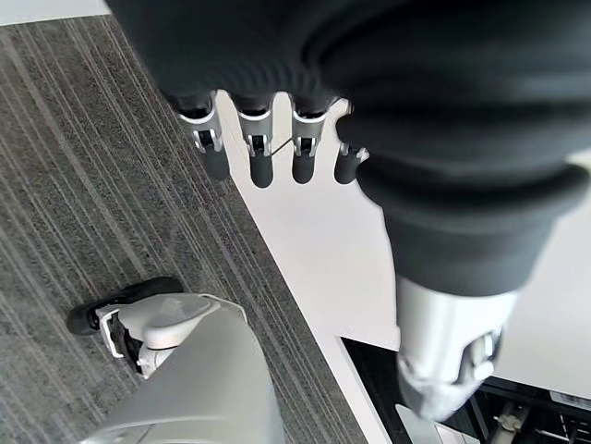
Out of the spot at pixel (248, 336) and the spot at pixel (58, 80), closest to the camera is the spot at pixel (248, 336).
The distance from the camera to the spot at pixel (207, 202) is 64.9cm.
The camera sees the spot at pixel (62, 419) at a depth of 48.7cm.
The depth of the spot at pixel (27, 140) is 49.9cm.
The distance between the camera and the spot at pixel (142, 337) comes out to 32.7cm.
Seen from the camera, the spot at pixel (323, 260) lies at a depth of 55.4cm.
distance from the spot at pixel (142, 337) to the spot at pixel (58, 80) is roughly 53.1cm
